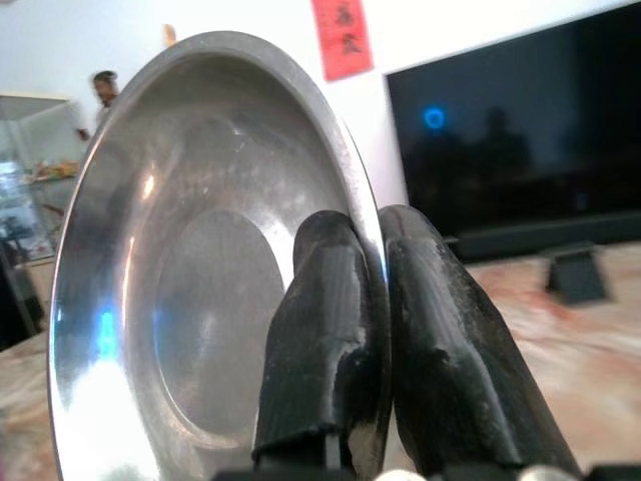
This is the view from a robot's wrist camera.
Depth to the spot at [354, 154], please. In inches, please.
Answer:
3.2 in.
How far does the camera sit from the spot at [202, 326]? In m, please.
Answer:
0.164 m.
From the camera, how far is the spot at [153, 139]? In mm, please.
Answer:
173 mm.
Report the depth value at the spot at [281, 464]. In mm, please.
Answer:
61 mm.
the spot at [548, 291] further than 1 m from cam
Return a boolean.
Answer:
False
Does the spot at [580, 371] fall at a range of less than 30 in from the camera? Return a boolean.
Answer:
True
